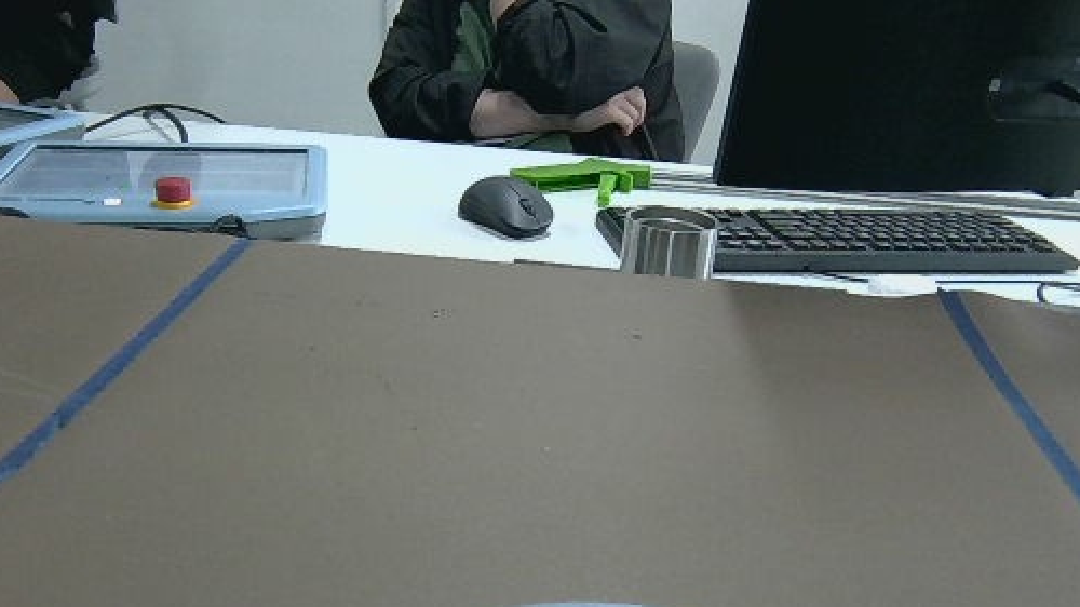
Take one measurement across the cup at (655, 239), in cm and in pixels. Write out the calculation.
Physical size ≈ 5.5 cm
Endpoints: (623, 237), (714, 245)
Apparent size = √((714 − 623)² + (245 − 237)²) = 91 px
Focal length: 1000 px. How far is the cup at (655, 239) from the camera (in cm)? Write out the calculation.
Distance = focal length × physical size / apparent size = 1000 × 5.5 / 91 = 60.4 cm
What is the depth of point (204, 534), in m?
0.326
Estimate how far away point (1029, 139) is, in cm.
65.9
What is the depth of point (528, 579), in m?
0.317
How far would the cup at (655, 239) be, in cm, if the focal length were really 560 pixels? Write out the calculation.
Distance = focal length × physical size / apparent size = 560 × 5.5 / 91 = 33.8 cm
